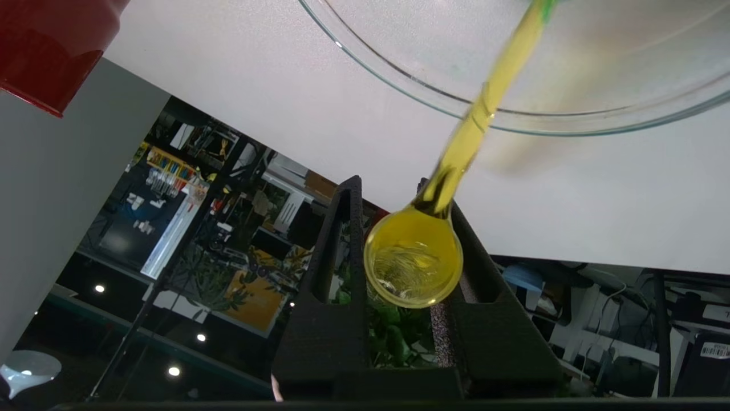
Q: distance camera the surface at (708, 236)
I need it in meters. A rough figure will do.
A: 0.17 m.
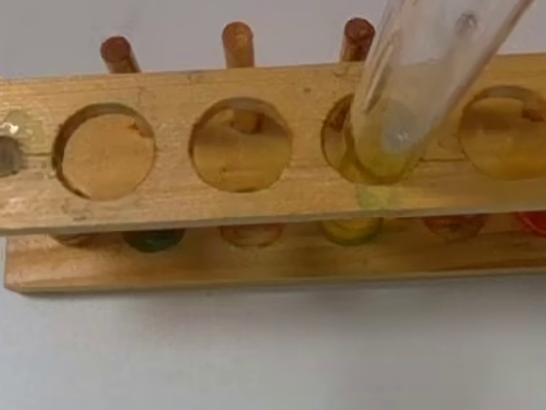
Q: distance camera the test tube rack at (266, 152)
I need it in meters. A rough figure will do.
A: 0.20 m.
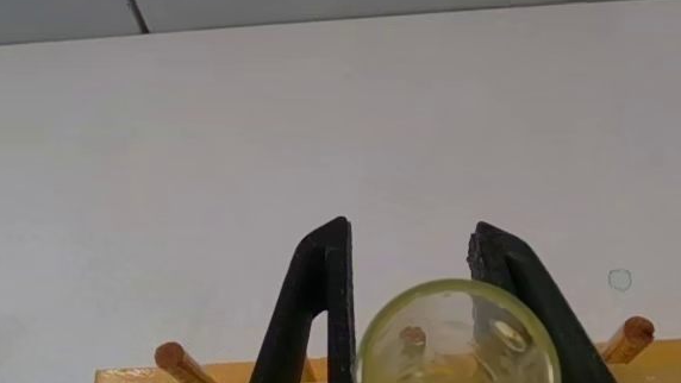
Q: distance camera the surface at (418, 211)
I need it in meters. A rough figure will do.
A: 0.30 m.
